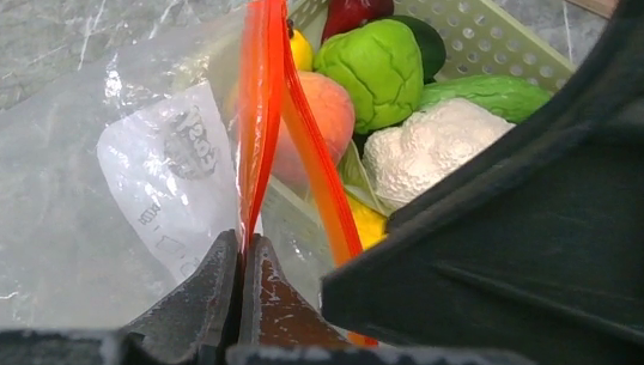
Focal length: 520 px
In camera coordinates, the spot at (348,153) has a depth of 316 millimetres.
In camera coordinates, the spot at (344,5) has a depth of 392 millimetres.
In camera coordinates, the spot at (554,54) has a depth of 372 millimetres.
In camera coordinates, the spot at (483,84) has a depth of 364 millimetres.
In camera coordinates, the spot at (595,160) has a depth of 103 millimetres.
